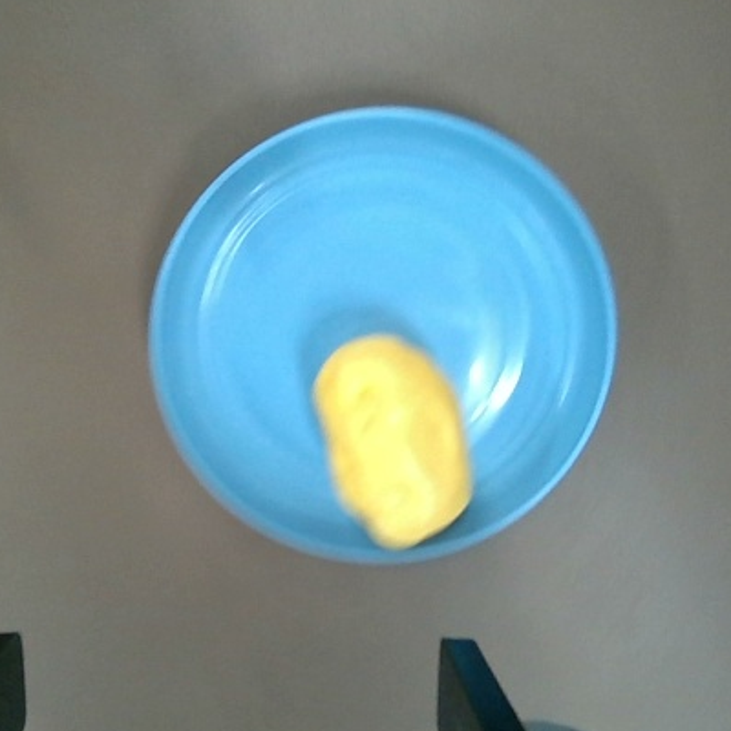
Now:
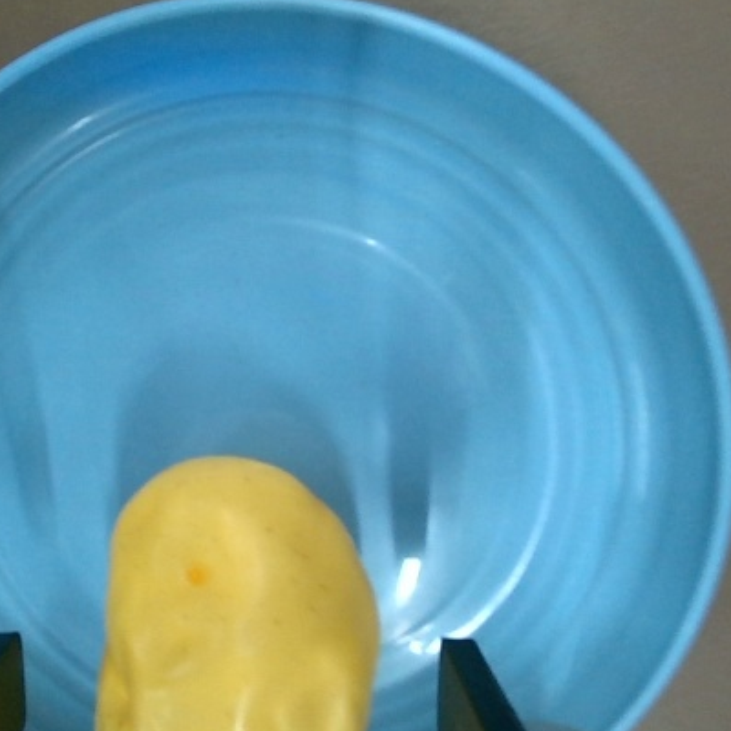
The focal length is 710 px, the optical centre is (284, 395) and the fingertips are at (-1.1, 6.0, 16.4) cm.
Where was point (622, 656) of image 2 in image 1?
[586, 388]
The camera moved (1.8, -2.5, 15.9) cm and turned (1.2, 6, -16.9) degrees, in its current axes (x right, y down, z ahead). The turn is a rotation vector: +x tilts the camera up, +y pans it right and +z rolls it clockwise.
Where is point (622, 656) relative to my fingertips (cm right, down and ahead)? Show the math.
In image 1: (586, 388)
Lens distortion: small
With the camera's turn undone = (586, 388) rotated by (-1.2, -6, 16.9) degrees = (490, 477)
Disparity in y = 477 - 656 = -179 px
Pixels from centre = 477 - 395 = 82 px
Depth = (focal length · move down - pixels from centre · move ahead) / disparity = (710 · (-2.5) - 82 · 15.9) / (-179) = (-1775 - 1303.8) / (-179) = -3078.8 / (-179) = 17.2 cm
Right of the camera = (x - centre x) · depth / focal length = (622 - 284) · 17.2 / 710 = 8.2 cm
Down from the camera = (y - centre y) · depth / focal length = (656 - 395) · 17.2 / 710 = 6.3 cm
From the fingertips = (right, down, depth) - fingertips = (8.2, 6.3, 17.2) - (-1.1, 6.0, 16.4) = (9.3, 0.3, 0.8) cm
Is that point where the fingertips would close? no
